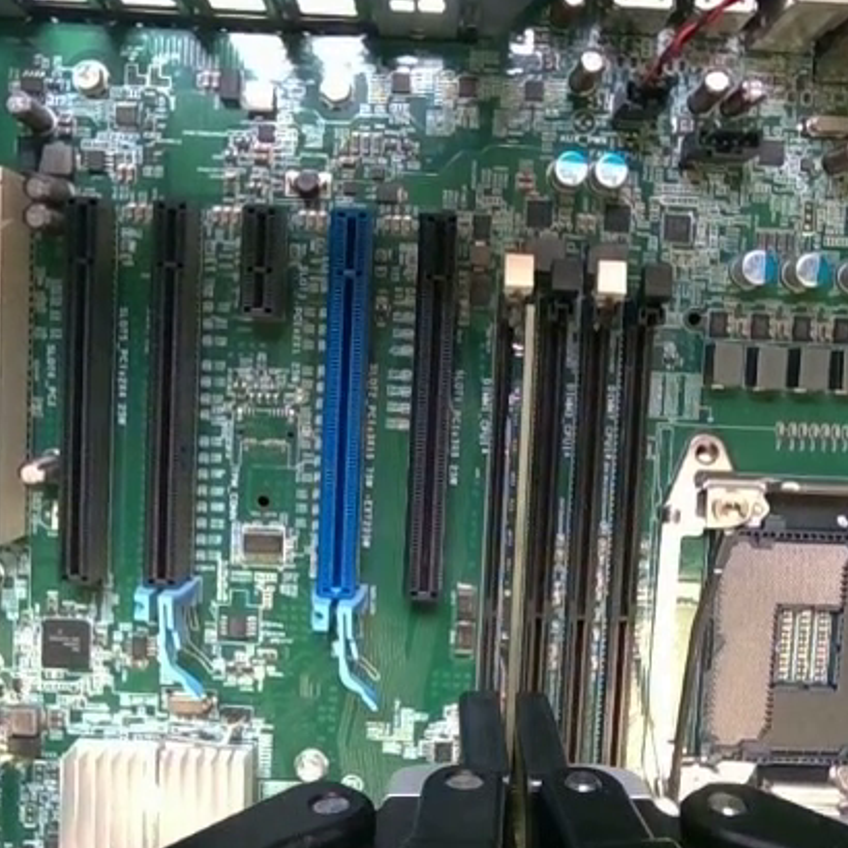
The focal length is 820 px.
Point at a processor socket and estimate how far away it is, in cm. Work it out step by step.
Position in the image: (805, 642)
Edge pixels: (797, 756), (814, 535)
Apparent span = √((814 − 797)² + (756 − 535)²) = 222 px
True span ≈ 5.6 cm
Distance = focal length × true span ÷ apparent span = 820 × 5.6 ÷ 222 = 20.7 cm
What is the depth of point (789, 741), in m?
0.202
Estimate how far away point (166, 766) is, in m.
0.197
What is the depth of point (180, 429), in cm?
19.5
